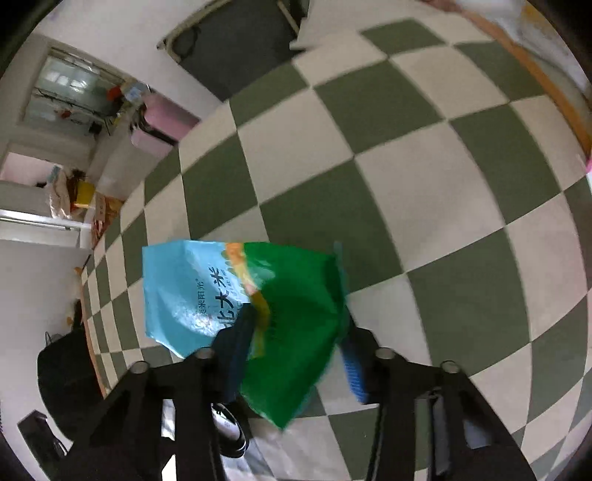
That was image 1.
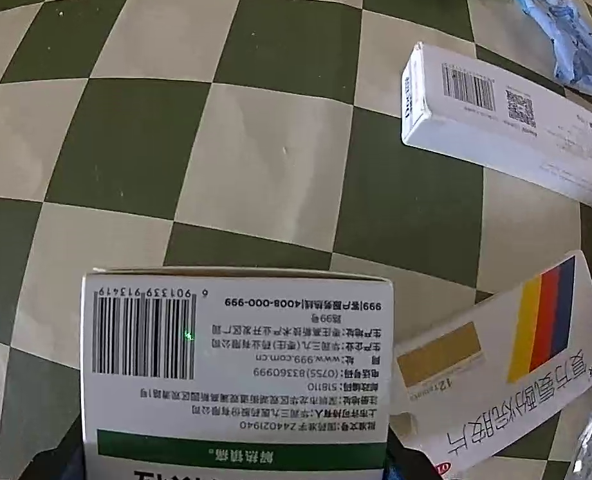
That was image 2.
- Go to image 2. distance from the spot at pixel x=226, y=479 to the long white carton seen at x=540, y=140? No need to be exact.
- 0.20 meters.
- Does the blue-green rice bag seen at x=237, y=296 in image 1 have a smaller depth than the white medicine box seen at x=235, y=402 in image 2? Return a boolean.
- False
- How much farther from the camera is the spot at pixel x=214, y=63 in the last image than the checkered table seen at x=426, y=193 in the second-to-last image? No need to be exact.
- 0.09 meters.
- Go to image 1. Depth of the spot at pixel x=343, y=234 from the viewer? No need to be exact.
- 0.12 meters.
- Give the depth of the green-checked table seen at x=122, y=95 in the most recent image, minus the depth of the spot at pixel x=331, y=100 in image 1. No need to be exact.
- 0.06 meters.
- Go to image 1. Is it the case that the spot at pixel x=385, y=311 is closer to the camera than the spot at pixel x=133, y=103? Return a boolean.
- True
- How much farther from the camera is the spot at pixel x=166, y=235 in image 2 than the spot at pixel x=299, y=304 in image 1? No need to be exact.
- 0.08 meters.
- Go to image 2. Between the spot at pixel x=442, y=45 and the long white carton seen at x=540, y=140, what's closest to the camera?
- The long white carton seen at x=540, y=140.
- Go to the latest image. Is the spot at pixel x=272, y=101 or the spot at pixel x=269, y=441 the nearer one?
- The spot at pixel x=269, y=441.
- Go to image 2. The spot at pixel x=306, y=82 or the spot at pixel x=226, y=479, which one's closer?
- The spot at pixel x=226, y=479.
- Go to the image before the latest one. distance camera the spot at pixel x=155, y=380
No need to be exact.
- 0.06 meters.
